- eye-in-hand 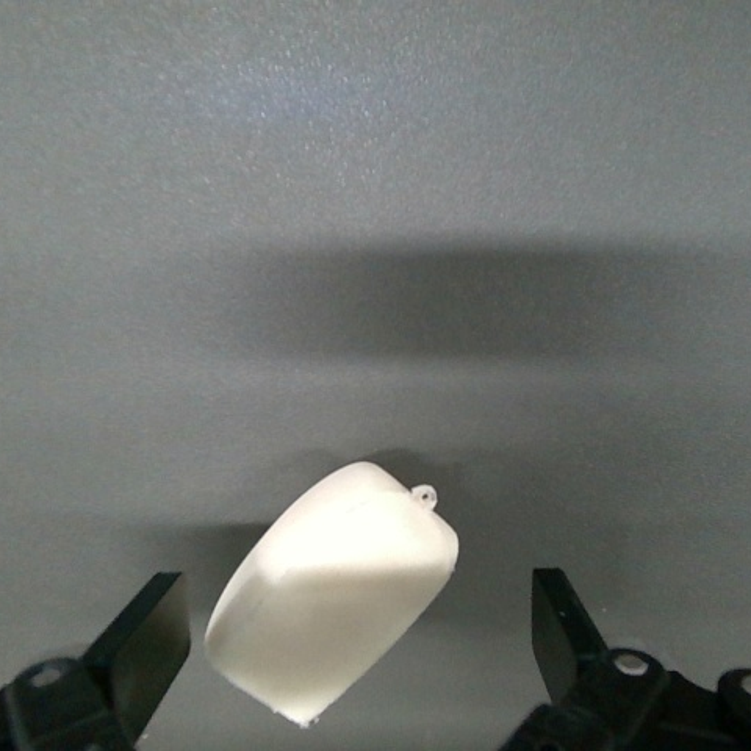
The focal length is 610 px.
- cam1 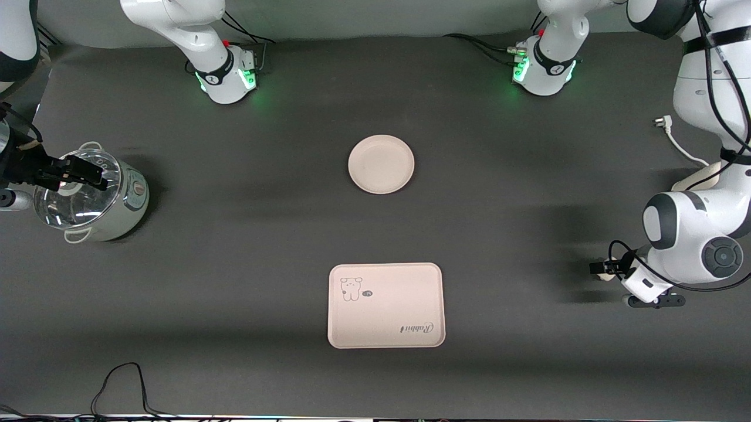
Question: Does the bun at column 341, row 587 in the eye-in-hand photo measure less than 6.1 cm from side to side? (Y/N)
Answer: Y

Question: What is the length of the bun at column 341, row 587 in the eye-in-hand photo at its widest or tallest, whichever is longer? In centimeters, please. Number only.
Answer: 6.7

